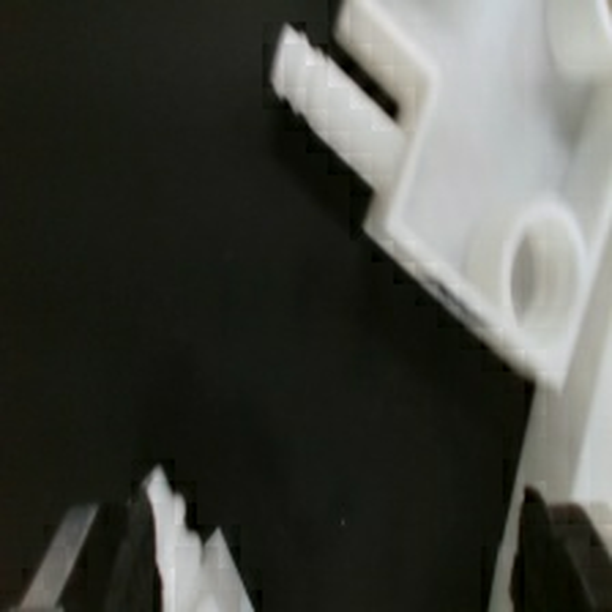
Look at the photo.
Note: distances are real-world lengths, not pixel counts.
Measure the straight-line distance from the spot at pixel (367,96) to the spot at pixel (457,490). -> Close to 9.6 centimeters.
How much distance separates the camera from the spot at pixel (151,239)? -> I'd say 15.9 centimeters.
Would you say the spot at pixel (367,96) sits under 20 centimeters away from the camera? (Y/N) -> Y
